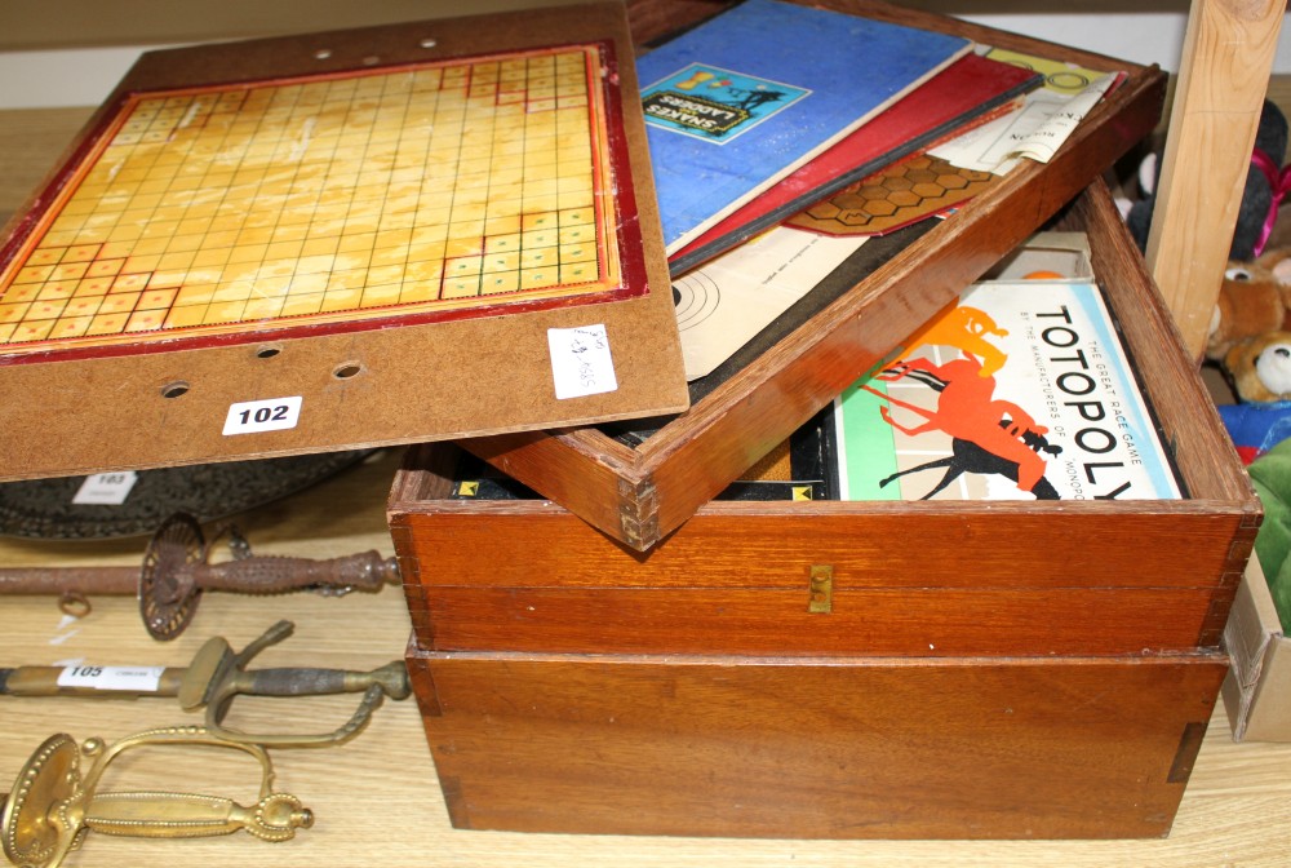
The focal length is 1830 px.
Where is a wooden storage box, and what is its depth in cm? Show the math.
Pixel: (842, 686)
Opposite edges: (422, 699), (1229, 596)
Apparent span = √((1229 - 422)² + (699 - 596)²) = 814 px
Real span ≈ 46.0 cm
Depth = focal length × real span / apparent span = 1830 × 46.0 / 814 = 103.4 cm
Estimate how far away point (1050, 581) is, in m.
1.00
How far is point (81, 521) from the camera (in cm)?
131.8
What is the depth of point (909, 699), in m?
1.04
